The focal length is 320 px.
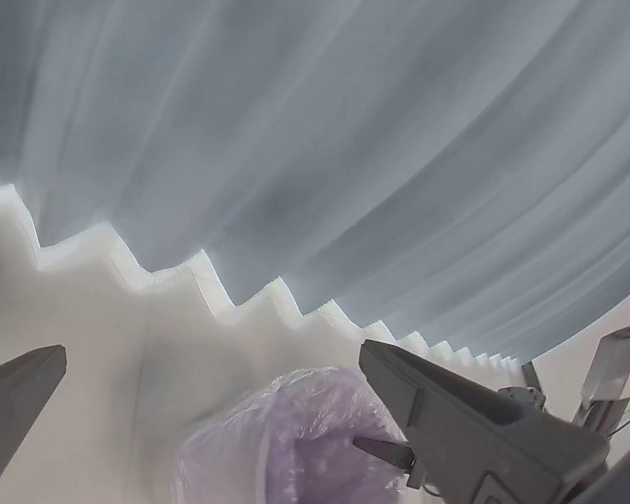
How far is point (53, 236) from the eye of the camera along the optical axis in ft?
1.435

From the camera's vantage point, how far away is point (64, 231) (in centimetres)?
44.6

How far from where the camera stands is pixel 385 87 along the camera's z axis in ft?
1.390

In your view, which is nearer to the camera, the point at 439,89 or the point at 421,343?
the point at 439,89

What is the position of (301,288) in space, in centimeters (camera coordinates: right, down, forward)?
(-3.2, 9.0, 81.9)

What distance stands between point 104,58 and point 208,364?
563 mm

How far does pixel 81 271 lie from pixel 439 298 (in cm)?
91.2

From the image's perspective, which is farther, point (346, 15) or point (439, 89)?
point (439, 89)

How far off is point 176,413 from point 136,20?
0.589 meters

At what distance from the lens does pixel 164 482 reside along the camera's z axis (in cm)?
42.2

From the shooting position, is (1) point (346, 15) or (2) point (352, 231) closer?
(1) point (346, 15)

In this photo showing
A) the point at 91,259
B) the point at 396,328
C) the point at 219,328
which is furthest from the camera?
the point at 396,328

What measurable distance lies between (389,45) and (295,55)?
0.172 m

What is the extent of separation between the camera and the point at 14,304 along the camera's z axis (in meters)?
0.377

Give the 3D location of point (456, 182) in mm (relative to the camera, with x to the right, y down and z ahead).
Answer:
(258, -114, 571)

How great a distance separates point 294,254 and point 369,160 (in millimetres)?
210

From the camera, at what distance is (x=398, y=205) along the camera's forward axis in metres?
0.636

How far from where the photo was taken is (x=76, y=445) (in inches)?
13.95

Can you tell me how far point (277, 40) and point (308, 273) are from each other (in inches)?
22.42

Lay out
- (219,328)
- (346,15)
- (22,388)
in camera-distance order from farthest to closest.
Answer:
(219,328), (346,15), (22,388)

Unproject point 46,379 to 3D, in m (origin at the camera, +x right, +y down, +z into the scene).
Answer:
(-0.074, 0.042, 0.069)

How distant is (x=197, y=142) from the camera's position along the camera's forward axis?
0.403 meters

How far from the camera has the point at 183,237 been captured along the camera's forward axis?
51.3 centimetres
